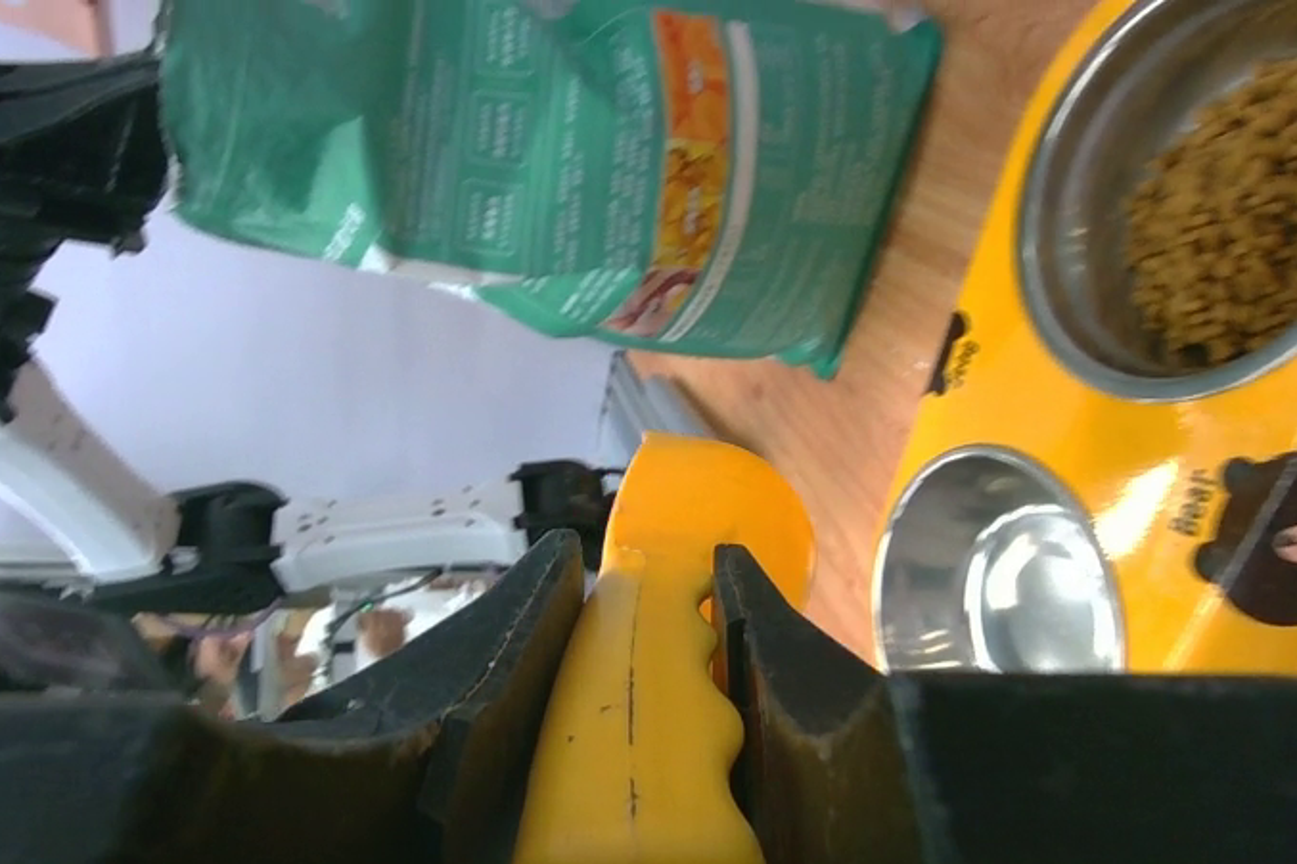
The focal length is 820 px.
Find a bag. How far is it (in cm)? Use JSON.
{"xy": [612, 163], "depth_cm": 36.1}
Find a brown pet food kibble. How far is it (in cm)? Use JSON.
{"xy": [1259, 200], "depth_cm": 24.4}
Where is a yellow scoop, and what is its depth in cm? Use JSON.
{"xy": [638, 847], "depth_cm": 6.9}
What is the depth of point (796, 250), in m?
0.429
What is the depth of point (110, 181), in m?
0.382
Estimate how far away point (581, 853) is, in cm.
6.9
